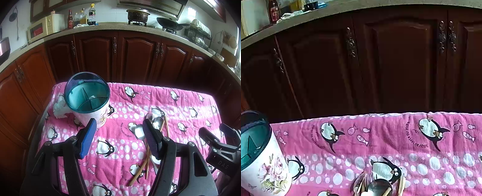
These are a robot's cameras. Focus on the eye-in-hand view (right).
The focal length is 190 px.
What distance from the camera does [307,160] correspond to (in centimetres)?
37.3

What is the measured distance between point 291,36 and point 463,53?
0.819m

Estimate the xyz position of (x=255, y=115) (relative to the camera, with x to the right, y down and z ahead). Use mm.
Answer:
(-206, 17, 333)

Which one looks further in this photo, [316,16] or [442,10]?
[316,16]

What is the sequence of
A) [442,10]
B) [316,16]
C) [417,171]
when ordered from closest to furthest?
[417,171]
[442,10]
[316,16]

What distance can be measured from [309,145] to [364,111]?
2.264ft

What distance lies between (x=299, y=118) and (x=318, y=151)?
2.741 feet

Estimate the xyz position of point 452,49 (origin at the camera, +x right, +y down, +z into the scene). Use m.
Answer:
(0.387, -0.242, 0.794)

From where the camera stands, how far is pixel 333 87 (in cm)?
101.4

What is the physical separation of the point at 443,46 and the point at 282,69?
81.1cm

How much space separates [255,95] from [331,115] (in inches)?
20.88

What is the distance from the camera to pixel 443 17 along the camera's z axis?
2.405ft

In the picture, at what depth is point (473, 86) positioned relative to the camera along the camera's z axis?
0.855m

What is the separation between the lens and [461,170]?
10.59 inches

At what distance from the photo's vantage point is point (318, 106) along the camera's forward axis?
109.3 centimetres

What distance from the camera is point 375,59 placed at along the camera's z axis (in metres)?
0.898

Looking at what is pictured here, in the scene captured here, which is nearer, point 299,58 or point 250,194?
point 250,194

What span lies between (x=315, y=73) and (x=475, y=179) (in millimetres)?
889

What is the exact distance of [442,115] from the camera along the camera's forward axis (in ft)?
1.083

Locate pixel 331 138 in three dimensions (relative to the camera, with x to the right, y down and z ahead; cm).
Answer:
(-6.0, 7.5, 36.8)

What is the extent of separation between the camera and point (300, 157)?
382mm

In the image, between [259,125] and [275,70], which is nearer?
[259,125]

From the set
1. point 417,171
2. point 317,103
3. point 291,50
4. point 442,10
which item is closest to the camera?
point 417,171
